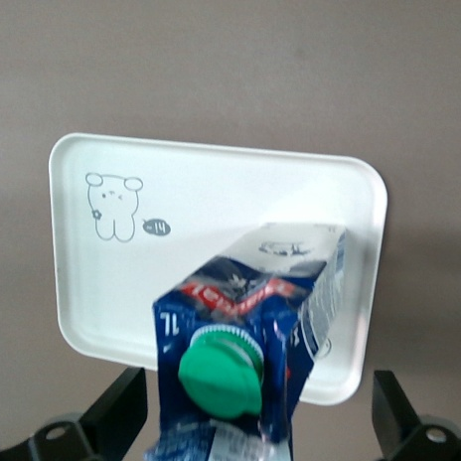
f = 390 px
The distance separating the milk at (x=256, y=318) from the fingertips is 32 mm.
